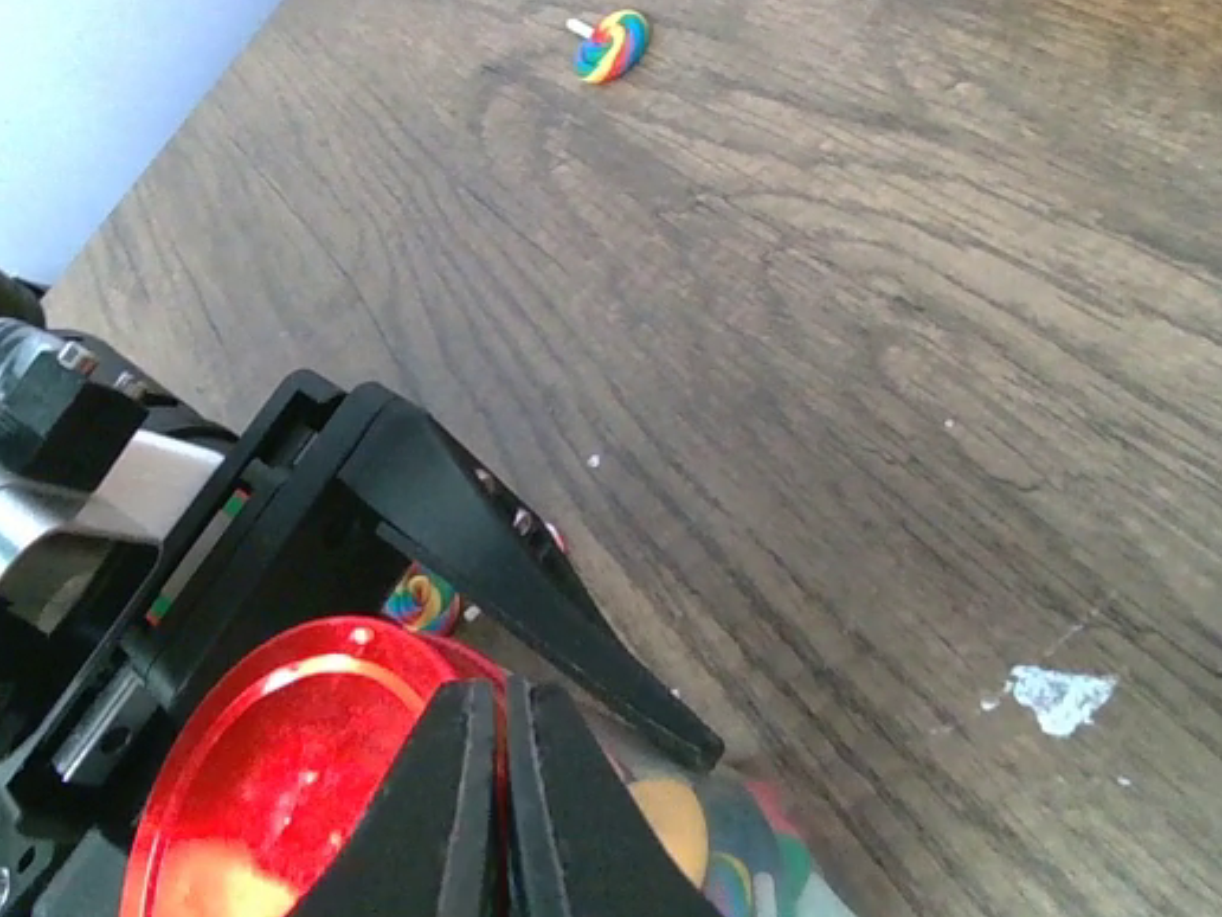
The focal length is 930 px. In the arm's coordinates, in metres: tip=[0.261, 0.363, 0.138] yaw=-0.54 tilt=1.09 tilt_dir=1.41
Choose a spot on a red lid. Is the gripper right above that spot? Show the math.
Red lid: pixel (280, 759)
Where the gripper would land: (863, 839)
Offset right in the picture ≈ -0.041 m
Offset up in the picture ≈ 0.002 m
Picture right, in the arm's axes = (cos(yaw), sin(yaw)) = (cos(-0.54), sin(-0.54)) = (0.858, -0.514)
Picture up, in the arm's axes = (-sin(yaw), cos(yaw)) = (0.514, 0.858)
Move = offset right × picture right + offset up × picture up = -0.041 × (0.858, -0.514) + 0.002 × (0.514, 0.858) = (-0.034, 0.023) m
New position = tip + move = (0.261, 0.363) + (-0.034, 0.023) = (0.227, 0.386) m
Distance to move = √((-0.034)² + 0.023²) = 0.041 m
Lined up (within 0.02 m)? 0.041 ≥ 0.02, so no
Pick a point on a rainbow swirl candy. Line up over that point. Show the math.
Rainbow swirl candy: pixel (616, 46)
Where the gripper would land: (863, 839)
Offset right in the picture ≈ -0.031 m
Offset up in the picture ≈ 0.246 m
Picture right, in the arm's axes = (cos(yaw), sin(yaw)) = (cos(-0.54), sin(-0.54)) = (0.858, -0.514)
Picture up, in the arm's axes = (-sin(yaw), cos(yaw)) = (0.514, 0.858)
Move = offset right × picture right + offset up × picture up = -0.031 × (0.858, -0.514) + 0.246 × (0.514, 0.858) = (0.100, 0.227) m
New position = tip + move = (0.261, 0.363) + (0.100, 0.227) = (0.361, 0.590) m
Distance to move = √(0.100² + 0.227²) = 0.248 m
Lined up before the move (within 0.02 m)? 0.248 ≥ 0.02, so no
